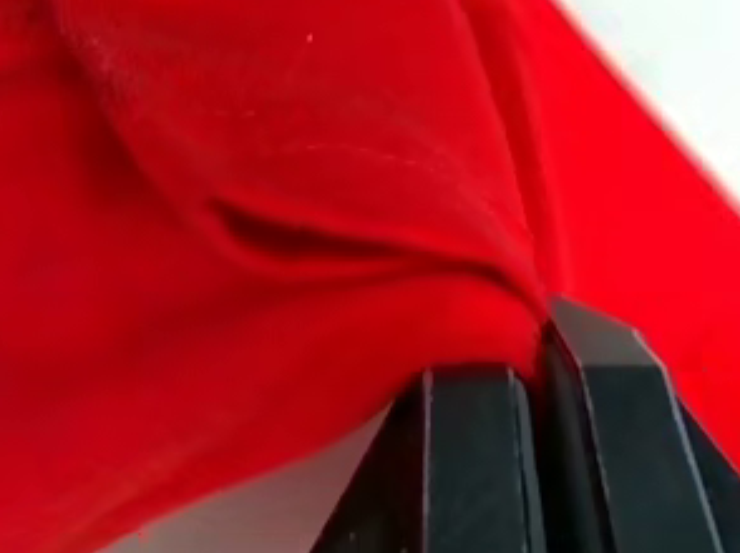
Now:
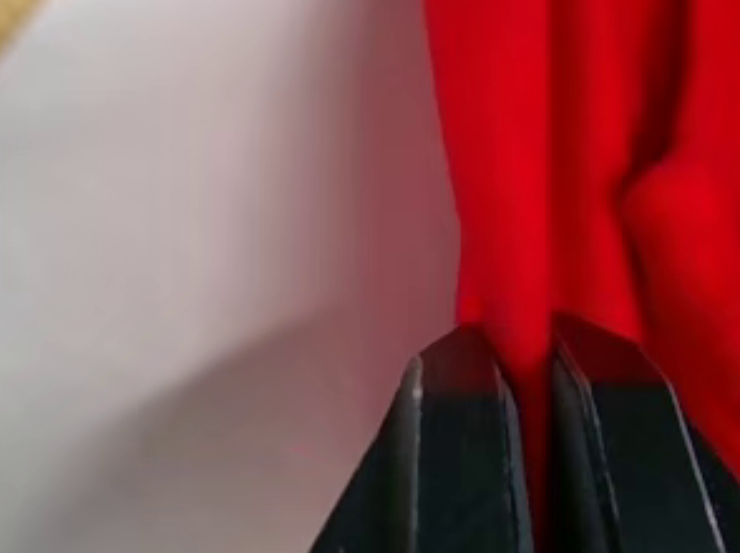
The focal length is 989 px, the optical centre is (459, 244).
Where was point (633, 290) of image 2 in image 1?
out of view
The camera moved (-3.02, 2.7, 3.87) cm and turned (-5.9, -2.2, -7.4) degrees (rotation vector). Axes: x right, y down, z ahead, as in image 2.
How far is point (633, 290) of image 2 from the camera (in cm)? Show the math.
Same point in image 1: out of view, so can't triangulate
Depth ≈ 12.9 cm
